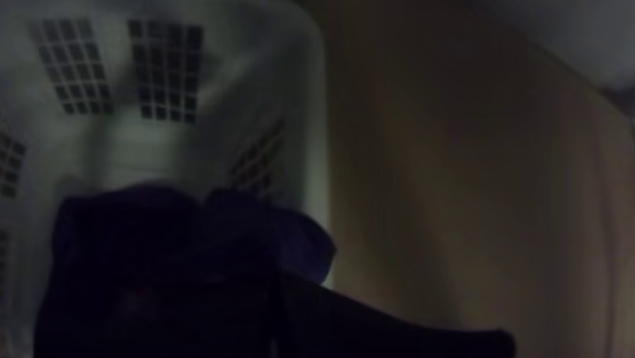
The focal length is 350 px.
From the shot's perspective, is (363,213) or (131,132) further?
(131,132)

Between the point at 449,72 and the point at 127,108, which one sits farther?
the point at 127,108

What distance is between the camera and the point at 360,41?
0.322 metres

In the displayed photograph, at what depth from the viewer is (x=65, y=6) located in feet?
0.798

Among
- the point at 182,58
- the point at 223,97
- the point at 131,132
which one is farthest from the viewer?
the point at 131,132

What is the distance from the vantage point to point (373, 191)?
0.926ft

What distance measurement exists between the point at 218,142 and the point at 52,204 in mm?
259

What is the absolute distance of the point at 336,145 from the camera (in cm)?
28.1

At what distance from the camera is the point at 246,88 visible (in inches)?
13.69

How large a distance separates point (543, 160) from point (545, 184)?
0.032 meters

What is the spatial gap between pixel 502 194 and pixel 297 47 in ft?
0.855

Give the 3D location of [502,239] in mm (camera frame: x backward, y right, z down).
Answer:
(-329, 197, 62)

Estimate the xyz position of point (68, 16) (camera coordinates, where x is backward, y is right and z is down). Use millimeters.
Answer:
(-255, -242, -167)

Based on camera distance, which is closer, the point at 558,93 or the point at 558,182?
the point at 558,182

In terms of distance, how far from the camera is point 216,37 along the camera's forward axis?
0.310 m

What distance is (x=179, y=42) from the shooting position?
31.3 centimetres

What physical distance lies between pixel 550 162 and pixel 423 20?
9.93 inches

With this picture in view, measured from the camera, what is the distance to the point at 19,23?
0.236 m

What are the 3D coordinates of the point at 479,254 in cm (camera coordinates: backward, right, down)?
(-31.1, 16.0, 7.1)

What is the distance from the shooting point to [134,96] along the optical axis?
0.390 metres

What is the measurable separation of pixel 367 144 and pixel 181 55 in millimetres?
211

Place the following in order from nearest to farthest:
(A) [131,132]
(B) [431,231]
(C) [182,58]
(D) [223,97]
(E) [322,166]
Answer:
(E) [322,166] < (B) [431,231] < (C) [182,58] < (D) [223,97] < (A) [131,132]

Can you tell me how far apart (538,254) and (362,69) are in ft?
0.961
